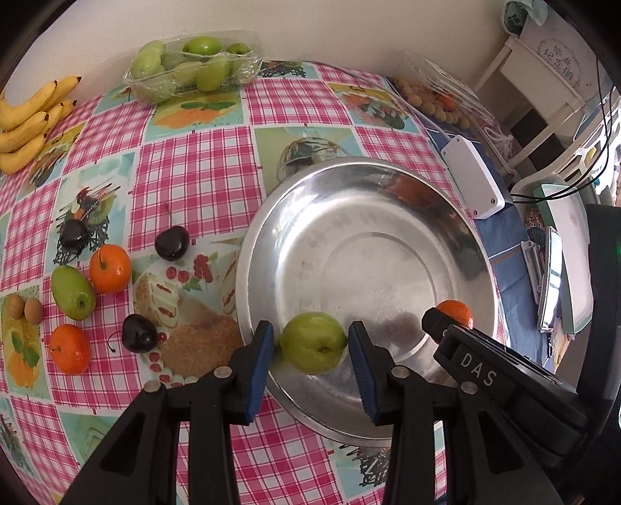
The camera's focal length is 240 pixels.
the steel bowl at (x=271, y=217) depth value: 159 mm.
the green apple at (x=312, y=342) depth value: 123 mm.
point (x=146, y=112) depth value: 201 mm.
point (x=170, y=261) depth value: 163 mm.
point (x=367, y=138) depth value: 253 mm.
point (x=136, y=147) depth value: 182 mm.
